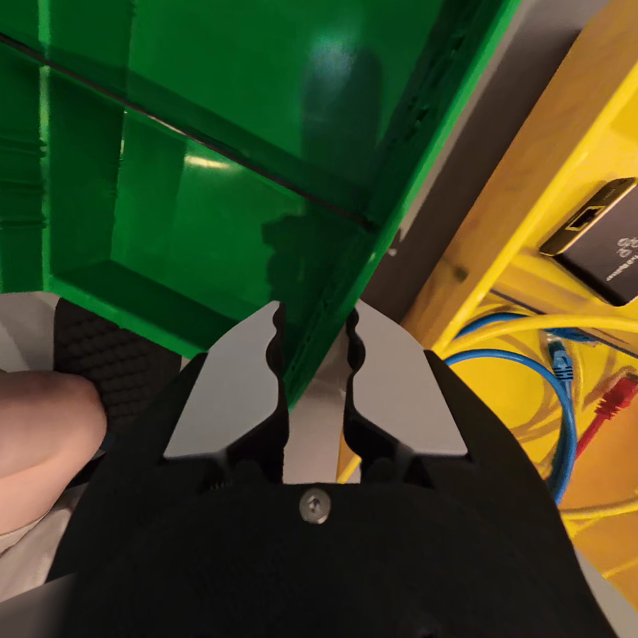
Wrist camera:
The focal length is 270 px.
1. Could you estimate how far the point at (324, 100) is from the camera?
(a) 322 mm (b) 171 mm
b
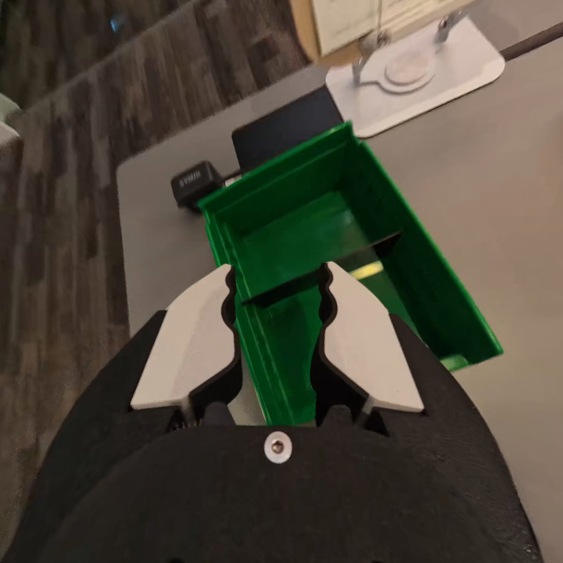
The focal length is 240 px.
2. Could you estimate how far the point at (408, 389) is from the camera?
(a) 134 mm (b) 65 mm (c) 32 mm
b
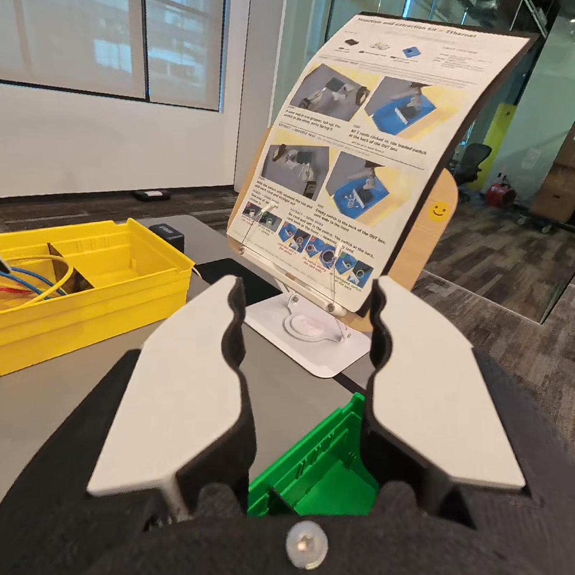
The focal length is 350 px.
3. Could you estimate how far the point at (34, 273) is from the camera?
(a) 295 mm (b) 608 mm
b
